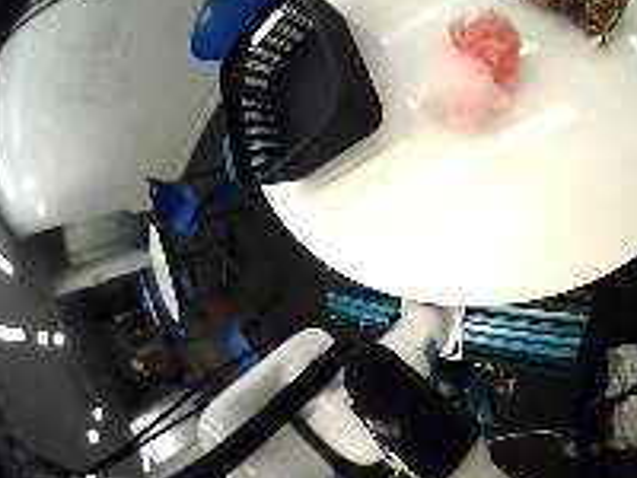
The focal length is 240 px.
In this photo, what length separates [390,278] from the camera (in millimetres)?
434

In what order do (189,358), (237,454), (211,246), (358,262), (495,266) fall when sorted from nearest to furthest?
1. (237,454)
2. (495,266)
3. (358,262)
4. (211,246)
5. (189,358)

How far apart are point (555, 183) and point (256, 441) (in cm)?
46.3

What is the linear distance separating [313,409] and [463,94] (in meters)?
0.401

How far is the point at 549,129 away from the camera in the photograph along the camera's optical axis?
0.205 metres

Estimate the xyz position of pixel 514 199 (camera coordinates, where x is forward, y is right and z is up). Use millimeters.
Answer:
(258, 265, 62)

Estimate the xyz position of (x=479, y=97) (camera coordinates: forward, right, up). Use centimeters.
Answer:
(22.4, 18.2, 18.1)

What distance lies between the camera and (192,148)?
3351mm

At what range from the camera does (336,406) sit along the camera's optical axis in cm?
22.4

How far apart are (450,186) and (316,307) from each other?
1.733 m

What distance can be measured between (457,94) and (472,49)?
2.47 inches

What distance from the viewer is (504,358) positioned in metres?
0.348

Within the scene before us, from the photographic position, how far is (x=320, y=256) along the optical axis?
1.835ft

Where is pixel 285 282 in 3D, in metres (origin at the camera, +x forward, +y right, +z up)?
(2.169, -0.306, -0.377)

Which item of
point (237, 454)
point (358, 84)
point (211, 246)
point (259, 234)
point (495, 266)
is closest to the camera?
point (237, 454)

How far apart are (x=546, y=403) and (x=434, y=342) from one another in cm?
132.7

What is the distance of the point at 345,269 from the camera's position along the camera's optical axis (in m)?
0.510

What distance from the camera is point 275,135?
577 mm

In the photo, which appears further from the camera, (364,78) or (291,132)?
(291,132)

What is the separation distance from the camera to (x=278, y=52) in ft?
1.735

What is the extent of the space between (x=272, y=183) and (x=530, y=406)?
1658mm

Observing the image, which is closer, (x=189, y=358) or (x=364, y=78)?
(x=364, y=78)
